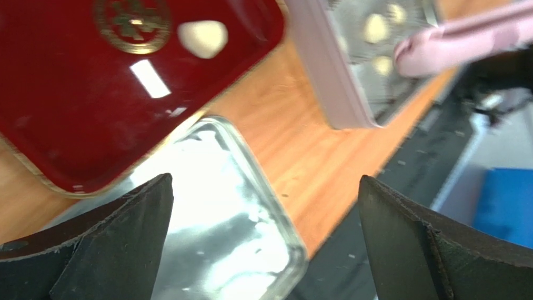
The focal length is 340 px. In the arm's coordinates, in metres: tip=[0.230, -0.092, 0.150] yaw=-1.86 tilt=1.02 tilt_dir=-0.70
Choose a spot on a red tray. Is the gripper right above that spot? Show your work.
Red tray: at (32, 8)
Going straight down, the gripper lands at: (165, 167)
Offset right in the picture ≈ -0.090 m
Offset up in the picture ≈ 0.105 m
Picture right, in the arm's axes = (cos(yaw), sin(yaw)) = (cos(-1.86), sin(-1.86)) = (-0.285, -0.958)
Picture up, in the arm's axes = (-sin(yaw), cos(yaw)) = (0.958, -0.285)
Move = offset right · picture right + offset up · picture up = -0.090 · (-0.285, -0.958) + 0.105 · (0.958, -0.285) = (0.126, 0.056) m
Target = tip + move = (0.230, -0.092) + (0.126, 0.056) = (0.356, -0.036) m
Distance to move = √(0.126² + 0.056²) = 0.138 m
Lined up (within 0.02 m)? 0.138 ≥ 0.02, so no
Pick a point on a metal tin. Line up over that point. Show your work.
Metal tin: at (233, 266)
Going straight down, the gripper lands at: (165, 167)
Offset right in the picture ≈ 0.063 m
Offset up in the picture ≈ -0.090 m
Picture right, in the arm's axes = (cos(yaw), sin(yaw)) = (cos(-1.86), sin(-1.86)) = (-0.285, -0.958)
Picture up, in the arm's axes = (-sin(yaw), cos(yaw)) = (0.958, -0.285)
Move = offset right · picture right + offset up · picture up = 0.063 · (-0.285, -0.958) + (-0.090) · (0.958, -0.285) = (-0.104, -0.035) m
Target = tip + move = (0.230, -0.092) + (-0.104, -0.035) = (0.126, -0.127) m
Distance to move = √((-0.104)² + (-0.035)²) = 0.110 m
Lined up before moving (within 0.02 m)? 0.110 ≥ 0.02, so no
